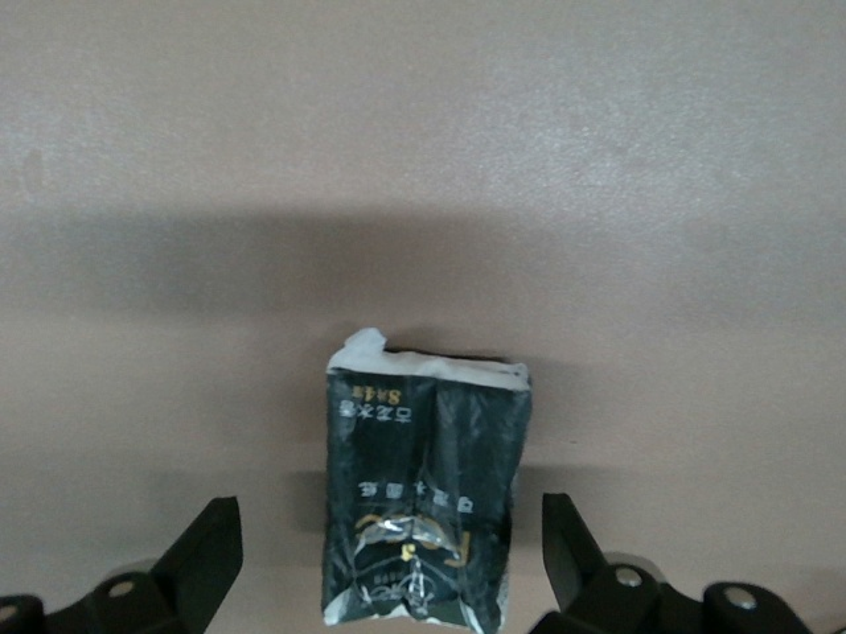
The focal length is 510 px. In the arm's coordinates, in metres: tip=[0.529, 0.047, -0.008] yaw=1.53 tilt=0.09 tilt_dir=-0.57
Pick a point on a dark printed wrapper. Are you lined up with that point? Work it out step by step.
Dark printed wrapper: pixel (427, 495)
Where the gripper would land: (392, 505)
Offset right in the image ≈ 0.013 m
Offset up in the image ≈ 0.023 m
Image right, in the arm's axes = (cos(yaw), sin(yaw)) = (cos(1.53), sin(1.53)) = (0.041, 0.999)
Image up, in the arm's axes = (-sin(yaw), cos(yaw)) = (-0.999, 0.041)
Move = offset right · image right + offset up · image up = 0.013 · (0.041, 0.999) + 0.023 · (-0.999, 0.041) = (-0.022, 0.014) m
Goal = tip + move = (0.529, 0.047) + (-0.022, 0.014) = (0.507, 0.061) m
Distance to move = √((-0.022)² + 0.014²) = 0.026 m
Lined up (within 0.02 m)? 0.026 ≥ 0.02, so no
